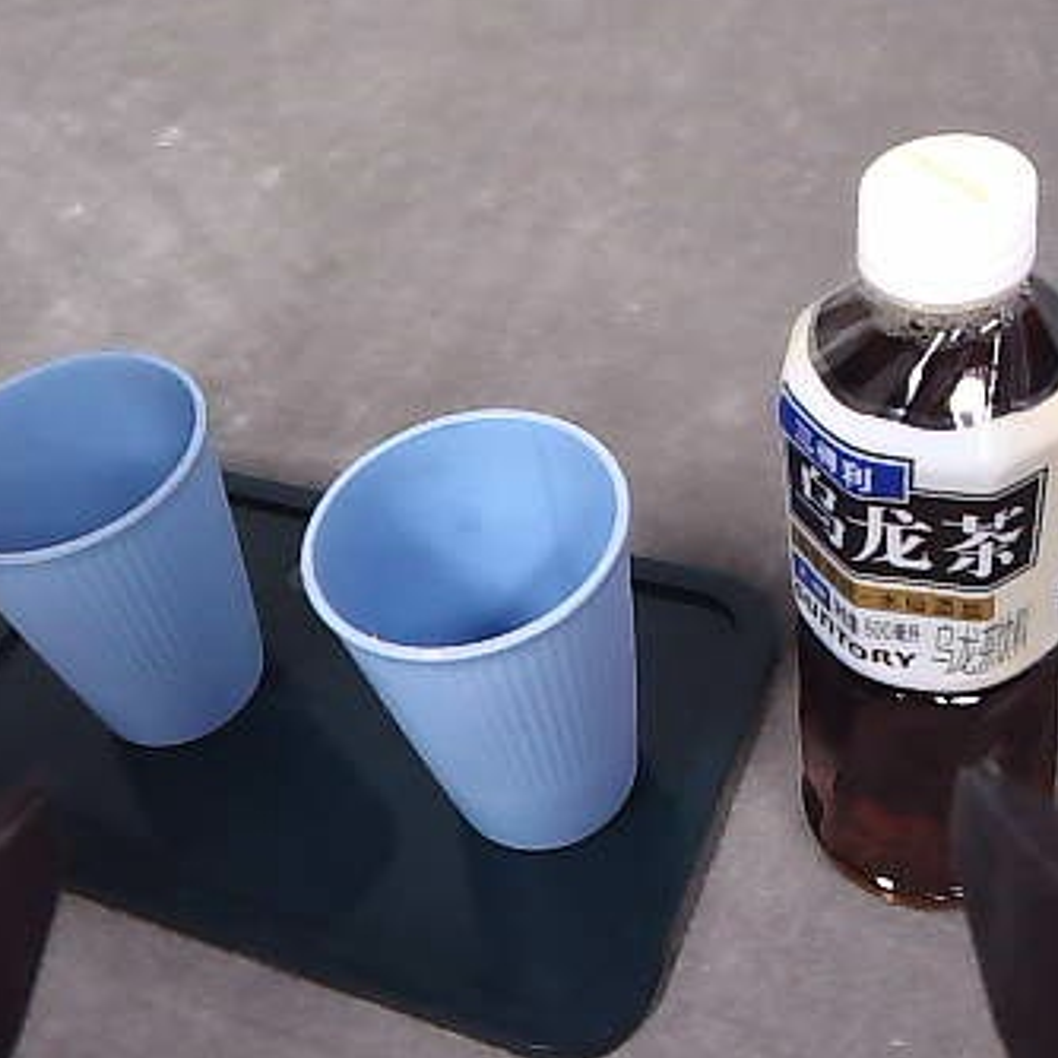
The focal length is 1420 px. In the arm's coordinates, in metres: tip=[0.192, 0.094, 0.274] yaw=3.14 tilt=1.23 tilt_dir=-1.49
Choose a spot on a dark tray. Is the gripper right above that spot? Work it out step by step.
Dark tray: pixel (688, 815)
Going straight down, the gripper lands: below the picture
Offset right in the picture: about -0.004 m
Offset up in the picture: about 0.166 m
Picture right, in the arm's axes = (cos(yaw), sin(yaw)) = (cos(3.14), sin(3.14)) = (-1.000, 0.002)
Picture up, in the arm's axes = (-sin(yaw), cos(yaw)) = (-0.002, -1.000)
Move = offset right * picture right + offset up * picture up = -0.004 * (-1.000, 0.002) + 0.166 * (-0.002, -1.000) = (0.004, -0.166) m
Goal = tip + move = (0.192, 0.094) + (0.004, -0.166) = (0.196, -0.072) m
Distance to move = sqrt(0.004^2 + (-0.166)^2) = 0.166 m
Lined up (within 0.02 m)? 0.166 >= 0.02, so no
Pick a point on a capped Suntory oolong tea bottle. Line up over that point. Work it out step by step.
Capped Suntory oolong tea bottle: pixel (932, 530)
Going straight down, the gripper lands: below the picture
Offset right in the picture: about 0.059 m
Offset up in the picture: about 0.125 m
Picture right, in the arm's axes = (cos(yaw), sin(yaw)) = (cos(3.14), sin(3.14)) = (-1.000, 0.002)
Picture up, in the arm's axes = (-sin(yaw), cos(yaw)) = (-0.002, -1.000)
Move = offset right * picture right + offset up * picture up = 0.059 * (-1.000, 0.002) + 0.125 * (-0.002, -1.000) = (-0.059, -0.125) m
Goal = tip + move = (0.192, 0.094) + (-0.059, -0.125) = (0.133, -0.031) m
Distance to move = sqrt((-0.059)^2 + (-0.125)^2) = 0.138 m
Lined up before the move (within 0.02 m)? 0.138 >= 0.02, so no
